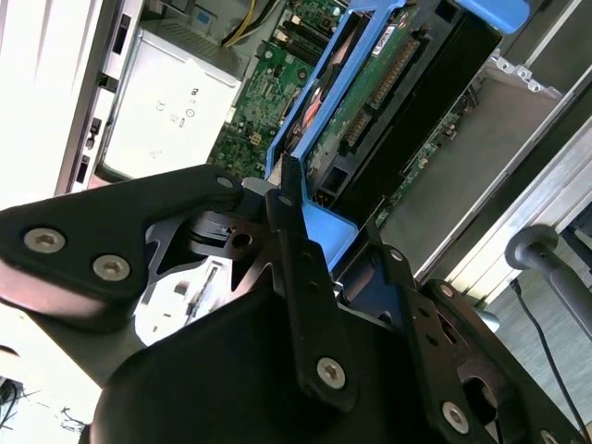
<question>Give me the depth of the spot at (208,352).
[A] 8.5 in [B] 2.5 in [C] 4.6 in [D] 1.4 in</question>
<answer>B</answer>
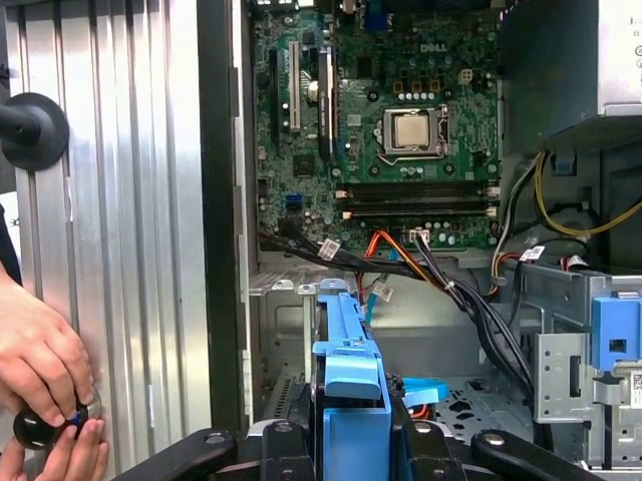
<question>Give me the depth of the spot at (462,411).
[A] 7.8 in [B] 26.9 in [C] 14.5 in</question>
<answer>C</answer>
